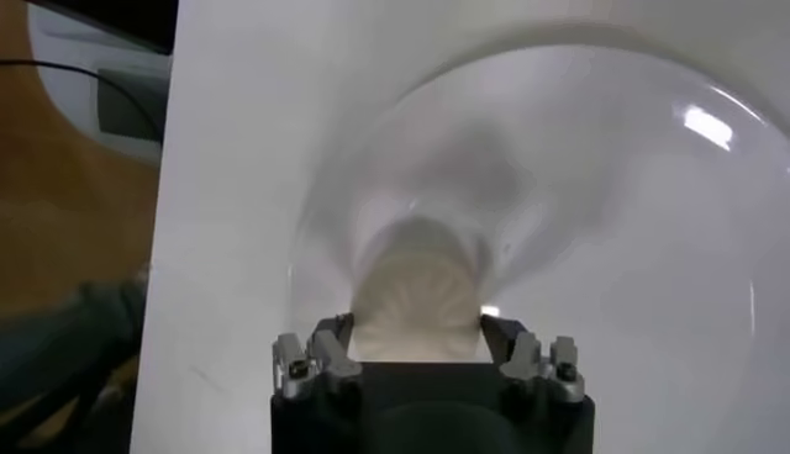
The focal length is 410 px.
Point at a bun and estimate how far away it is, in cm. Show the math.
Position in the image: (420, 296)
Edge pixels: (352, 305), (479, 305)
Span in pixels = 479 - 352 = 127 px
Physical span ≈ 7.4 cm
Depth = focal length * physical span / span in pixels = 410 * 7.4 / 127 = 23.9 cm
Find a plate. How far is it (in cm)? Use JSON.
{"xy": [616, 185], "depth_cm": 23.7}
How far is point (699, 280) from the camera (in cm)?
23.8
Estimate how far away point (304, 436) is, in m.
0.122
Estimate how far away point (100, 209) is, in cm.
107.0
